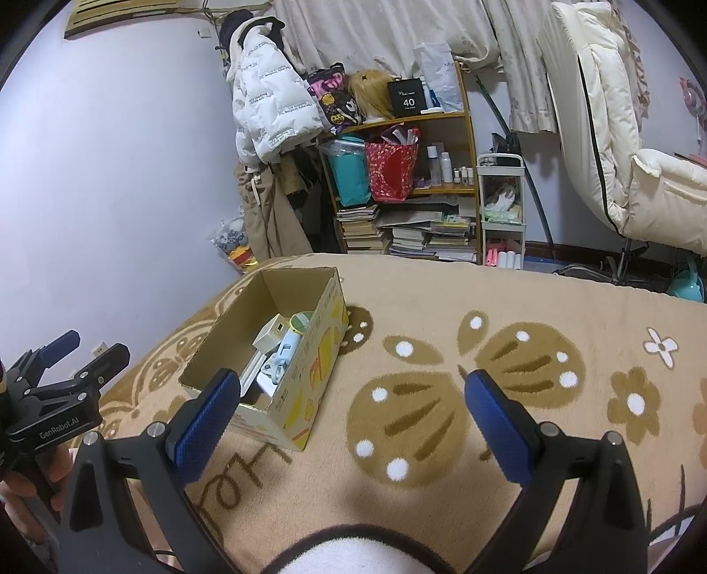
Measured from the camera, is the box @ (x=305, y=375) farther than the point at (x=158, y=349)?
no
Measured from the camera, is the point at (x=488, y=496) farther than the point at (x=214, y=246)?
no
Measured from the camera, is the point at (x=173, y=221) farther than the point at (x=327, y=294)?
yes
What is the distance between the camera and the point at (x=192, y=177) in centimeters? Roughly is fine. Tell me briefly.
Somewhere near 117 centimetres.
